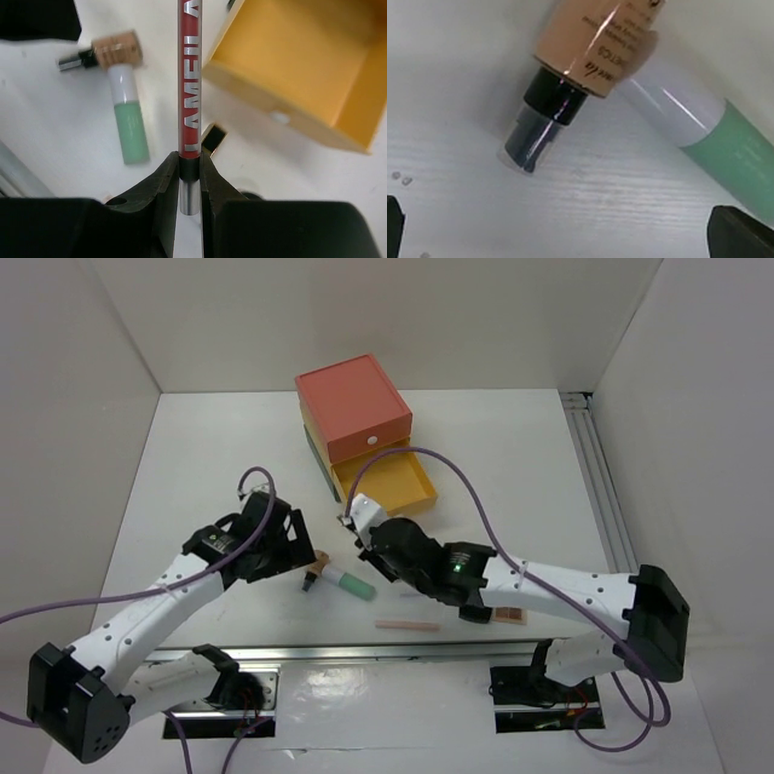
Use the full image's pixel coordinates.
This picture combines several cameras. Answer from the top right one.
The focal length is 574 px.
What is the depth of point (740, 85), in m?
0.28
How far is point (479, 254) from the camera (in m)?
0.27
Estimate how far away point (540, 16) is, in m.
0.24
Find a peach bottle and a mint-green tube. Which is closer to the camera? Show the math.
Peach bottle: pixel (597, 26), depth ≈ 21.6 cm
Mint-green tube: pixel (727, 150), depth ≈ 25.9 cm
Compare the depths: 21.6 < 25.9
Closer: peach bottle
